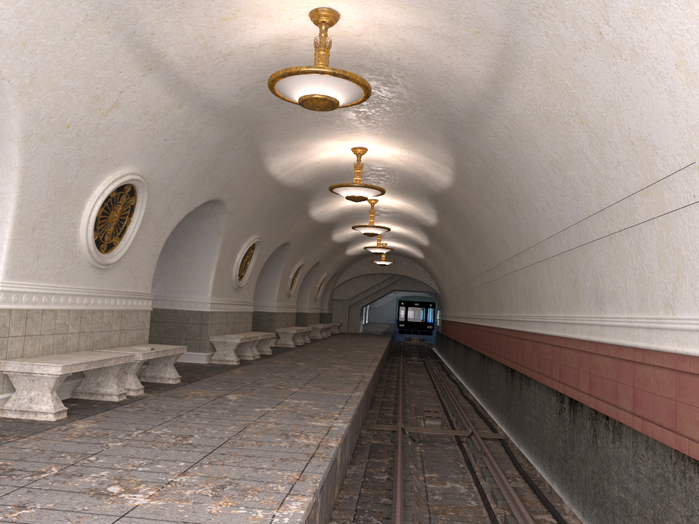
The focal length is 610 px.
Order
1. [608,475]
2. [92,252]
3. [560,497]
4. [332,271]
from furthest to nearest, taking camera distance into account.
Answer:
1. [332,271]
2. [560,497]
3. [92,252]
4. [608,475]

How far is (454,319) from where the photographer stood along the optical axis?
22.5 m

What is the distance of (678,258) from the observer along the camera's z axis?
14.0ft

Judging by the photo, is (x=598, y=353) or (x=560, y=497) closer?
(x=598, y=353)

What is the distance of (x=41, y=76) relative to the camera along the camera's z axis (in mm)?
4986

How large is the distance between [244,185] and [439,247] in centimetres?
965

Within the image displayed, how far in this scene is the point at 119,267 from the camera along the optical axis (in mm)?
7666

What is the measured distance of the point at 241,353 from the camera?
12.6 m

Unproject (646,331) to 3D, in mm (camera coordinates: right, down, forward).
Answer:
(2377, 555, 4851)

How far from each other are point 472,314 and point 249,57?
1186 cm

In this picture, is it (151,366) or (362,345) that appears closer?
(151,366)

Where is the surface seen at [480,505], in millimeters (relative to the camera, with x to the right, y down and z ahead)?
(1602, 2983, 7420)

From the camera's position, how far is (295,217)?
14566 mm

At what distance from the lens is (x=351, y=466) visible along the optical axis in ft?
27.7

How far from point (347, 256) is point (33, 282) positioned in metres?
20.2

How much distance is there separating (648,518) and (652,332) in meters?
1.54

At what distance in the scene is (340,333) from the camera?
30.2 metres

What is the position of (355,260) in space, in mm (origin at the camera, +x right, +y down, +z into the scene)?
(313, -49, 29201)

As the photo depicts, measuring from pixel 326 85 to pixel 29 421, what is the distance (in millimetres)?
4005

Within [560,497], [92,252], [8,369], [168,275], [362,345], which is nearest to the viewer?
[8,369]

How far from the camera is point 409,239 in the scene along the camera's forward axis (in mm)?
22032

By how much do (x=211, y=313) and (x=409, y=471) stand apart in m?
5.19

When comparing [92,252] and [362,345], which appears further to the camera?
[362,345]
